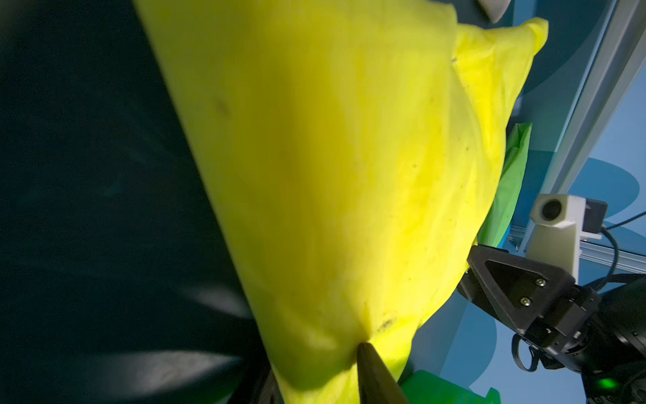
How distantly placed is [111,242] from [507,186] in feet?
1.368

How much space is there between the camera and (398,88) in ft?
0.199

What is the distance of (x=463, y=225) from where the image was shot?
0.371 feet

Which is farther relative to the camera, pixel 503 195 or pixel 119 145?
pixel 503 195

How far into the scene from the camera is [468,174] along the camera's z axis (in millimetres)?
103

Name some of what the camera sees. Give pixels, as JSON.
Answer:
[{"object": "cushion", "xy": [332, 175]}]

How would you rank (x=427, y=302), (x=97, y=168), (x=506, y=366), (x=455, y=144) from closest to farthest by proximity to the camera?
(x=97, y=168) → (x=455, y=144) → (x=427, y=302) → (x=506, y=366)

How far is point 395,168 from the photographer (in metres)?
0.068

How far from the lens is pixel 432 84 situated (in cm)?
6.9

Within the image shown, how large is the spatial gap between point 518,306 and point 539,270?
0.111 ft

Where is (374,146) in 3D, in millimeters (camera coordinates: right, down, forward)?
(15, -16, 61)

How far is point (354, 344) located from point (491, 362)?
0.846 m

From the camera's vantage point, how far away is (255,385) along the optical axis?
0.223ft

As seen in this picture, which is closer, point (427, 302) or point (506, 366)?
point (427, 302)

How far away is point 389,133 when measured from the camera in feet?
0.205

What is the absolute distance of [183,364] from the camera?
0.067 meters

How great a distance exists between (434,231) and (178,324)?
9.4 cm

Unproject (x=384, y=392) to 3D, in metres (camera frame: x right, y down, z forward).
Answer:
(0.018, 0.048, 0.063)
